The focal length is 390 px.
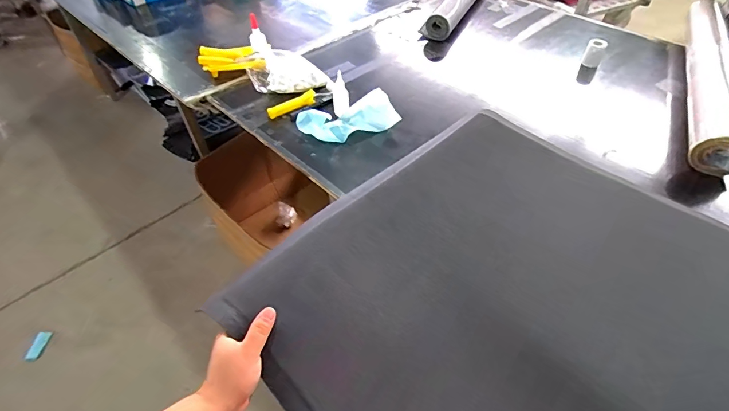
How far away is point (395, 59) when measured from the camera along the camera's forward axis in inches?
50.13

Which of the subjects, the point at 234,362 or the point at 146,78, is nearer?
the point at 234,362

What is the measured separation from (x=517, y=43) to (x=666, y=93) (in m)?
0.465

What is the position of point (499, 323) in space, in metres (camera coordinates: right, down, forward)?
(0.209, 0.183, 0.605)

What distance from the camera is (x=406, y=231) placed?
0.693m

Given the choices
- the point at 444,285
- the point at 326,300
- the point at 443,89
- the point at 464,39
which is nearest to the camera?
the point at 326,300

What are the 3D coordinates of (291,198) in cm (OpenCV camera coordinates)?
(-36.8, -3.8, 198.1)

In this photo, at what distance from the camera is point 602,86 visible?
115.2 centimetres

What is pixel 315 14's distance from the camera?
150.7cm

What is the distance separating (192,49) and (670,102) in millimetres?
1524

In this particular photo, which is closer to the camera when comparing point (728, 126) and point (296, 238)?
point (296, 238)

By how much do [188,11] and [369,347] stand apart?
1672 millimetres

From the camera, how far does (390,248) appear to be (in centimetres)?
66.6

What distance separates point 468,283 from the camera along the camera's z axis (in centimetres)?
64.1

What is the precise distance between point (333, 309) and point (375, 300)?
0.071m

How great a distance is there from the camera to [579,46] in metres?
1.264

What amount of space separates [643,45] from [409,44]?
0.792 meters

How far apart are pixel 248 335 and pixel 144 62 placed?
137.8 centimetres

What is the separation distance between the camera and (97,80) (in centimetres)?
236.7

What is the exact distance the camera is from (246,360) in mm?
444

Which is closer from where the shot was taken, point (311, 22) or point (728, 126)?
point (728, 126)

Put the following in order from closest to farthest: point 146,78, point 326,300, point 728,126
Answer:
point 326,300, point 728,126, point 146,78

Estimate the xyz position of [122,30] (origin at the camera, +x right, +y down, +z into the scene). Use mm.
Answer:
(-869, -629, 1413)
